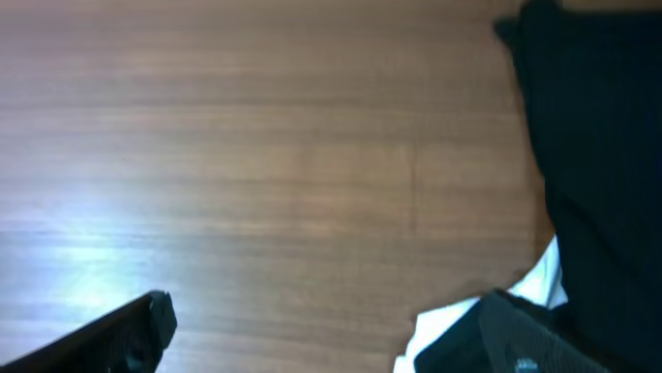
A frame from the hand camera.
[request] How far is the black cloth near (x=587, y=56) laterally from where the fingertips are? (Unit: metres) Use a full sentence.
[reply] Relative to the jaws, the side-to-side position of the black cloth near (x=587, y=56) is 0.288 m right.
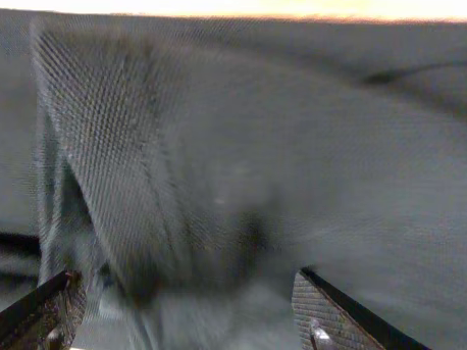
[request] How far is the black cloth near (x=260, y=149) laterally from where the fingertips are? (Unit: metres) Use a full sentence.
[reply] Relative to the jaws, the side-to-side position of the black cloth near (x=260, y=149) is 0.026 m right.
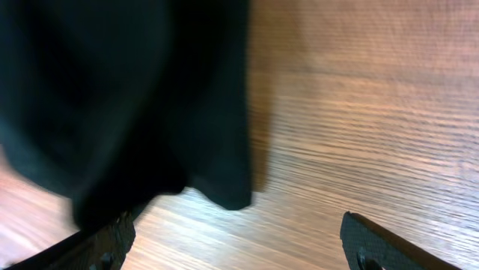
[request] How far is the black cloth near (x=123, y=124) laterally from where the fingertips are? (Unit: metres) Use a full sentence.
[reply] Relative to the jaws, the side-to-side position of the black cloth near (x=123, y=124) is 0.090 m left.
